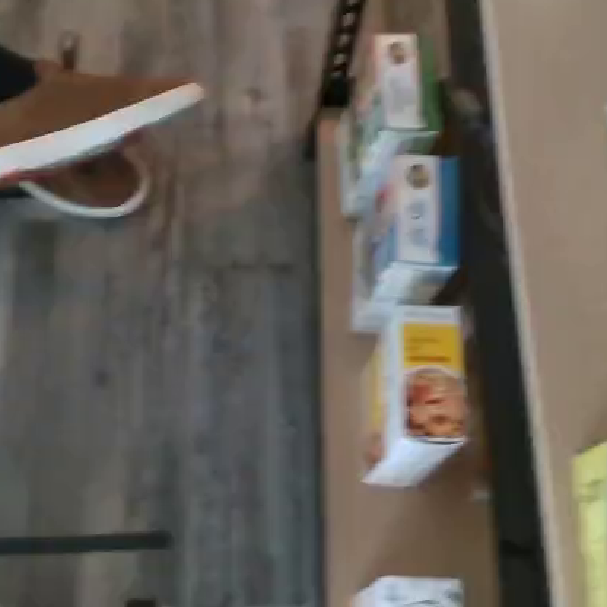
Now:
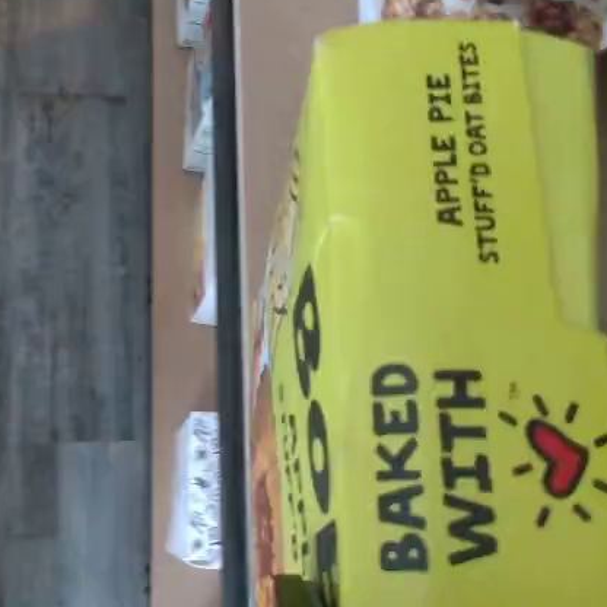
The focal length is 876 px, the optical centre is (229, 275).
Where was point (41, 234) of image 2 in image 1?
[215, 397]
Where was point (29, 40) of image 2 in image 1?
[204, 217]
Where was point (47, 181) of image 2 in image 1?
[220, 345]
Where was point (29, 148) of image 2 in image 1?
[204, 315]
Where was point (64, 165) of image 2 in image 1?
[236, 331]
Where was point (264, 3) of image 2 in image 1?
[532, 212]
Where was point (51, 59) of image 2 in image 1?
[223, 234]
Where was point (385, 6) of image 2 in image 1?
out of view
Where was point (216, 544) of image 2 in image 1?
out of view
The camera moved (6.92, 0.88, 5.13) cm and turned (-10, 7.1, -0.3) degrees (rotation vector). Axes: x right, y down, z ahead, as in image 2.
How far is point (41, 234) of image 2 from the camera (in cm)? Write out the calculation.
Match in image 1: (215, 397)
Lens distortion: small
Corrected for the turn = (215, 397) rotated by (10, -7.1, 0.3) degrees = (106, 243)
Parallax in x = 106 − 41 = 65 px
Pixels from centre = 106 − 229 = -123 px
Depth = (focal length × move right − pixels from centre × move ahead) ÷ parallax = (876 × 6.92 − (-123) × 5.13) ÷ 65 = (6061.92 − (-630.99)) ÷ 65 = 6692.91 ÷ 65 = 103.0 cm
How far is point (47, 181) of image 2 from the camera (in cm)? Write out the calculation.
Match in image 1: (220, 345)
Lens distortion: small
Corrected for the turn = (220, 345) rotated by (10, -7.1, 0.3) degrees = (110, 191)
Parallax in x = 110 − 47 = 63 px
Pixels from centre = 110 − 229 = -119 px
Depth = (focal length × move right − pixels from centre × move ahead) ÷ parallax = (876 × 6.92 − (-119) × 5.13) ÷ 63 = (6061.92 − (-610.47)) ÷ 63 = 6672.39 ÷ 63 = 105.9 cm
